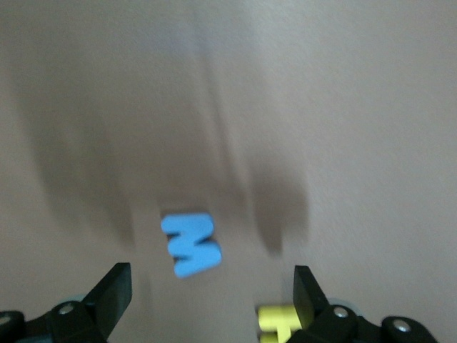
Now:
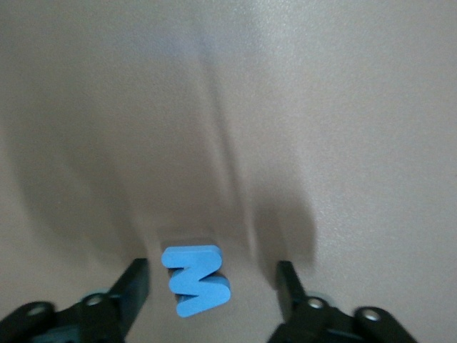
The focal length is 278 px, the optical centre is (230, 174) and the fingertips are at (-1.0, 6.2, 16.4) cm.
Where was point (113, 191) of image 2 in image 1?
[115, 165]
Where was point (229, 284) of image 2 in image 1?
[220, 248]
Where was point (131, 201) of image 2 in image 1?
[133, 174]
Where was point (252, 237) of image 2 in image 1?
[243, 208]
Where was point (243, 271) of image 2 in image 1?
[233, 237]
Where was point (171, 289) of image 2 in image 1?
[169, 253]
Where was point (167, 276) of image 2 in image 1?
[166, 241]
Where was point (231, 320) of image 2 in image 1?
[222, 280]
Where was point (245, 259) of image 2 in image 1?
[236, 227]
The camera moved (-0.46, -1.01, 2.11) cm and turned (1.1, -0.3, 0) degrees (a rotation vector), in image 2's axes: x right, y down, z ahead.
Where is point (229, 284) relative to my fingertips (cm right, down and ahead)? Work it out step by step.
Match in image 1: (220, 248)
Lens distortion: small
Corrected for the turn = (220, 248) rotated by (-1.1, 0.3, 0) degrees = (221, 254)
Disparity in y = 254 - 284 = -30 px
Pixels from centre = 254 - 174 = 80 px
Depth = (focal length * move down - pixels from centre * move ahead) / disparity = (278 * (-1.01) - 80 * 2.11) / (-30) = (-280.78 - 168.8) / (-30) = -449.58 / (-30) = 15.0 cm
Right of the camera = (x - centre x) * depth / focal length = (229 - 230) * 15.0 / 278 = -0.1 cm
Down from the camera = (y - centre y) * depth / focal length = (284 - 174) * 15.0 / 278 = 5.9 cm
From the fingertips = (right, down, depth) - fingertips = (-0.1, 5.9, 15.0) - (-1.0, 6.2, 16.4) = (0.9, -0.3, -1.4) cm
Between the fingers? yes
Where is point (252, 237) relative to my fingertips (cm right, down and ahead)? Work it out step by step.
Match in image 1: (243, 208)
Lens distortion: small
Corrected for the turn = (243, 208) rotated by (-1.1, 0.3, 0) degrees = (244, 213)
Disparity in y = 213 - 237 = -24 px
Pixels from centre = 213 - 174 = 39 px
Depth = (focal length * move down - pixels from centre * move ahead) / disparity = (278 * (-1.01) - 39 * 2.11) / (-24) = (-280.78 - 82.29) / (-24) = -363.07 / (-24) = 15.1 cm
Right of the camera = (x - centre x) * depth / focal length = (252 - 230) * 15.1 / 278 = 1.2 cm
Down from the camera = (y - centre y) * depth / focal length = (237 - 174) * 15.1 / 278 = 3.4 cm
From the fingertips = (right, down, depth) - fingertips = (1.2, 3.4, 15.1) - (-1.0, 6.2, 16.4) = (2.2, -2.8, -1.3) cm
Between the fingers? no
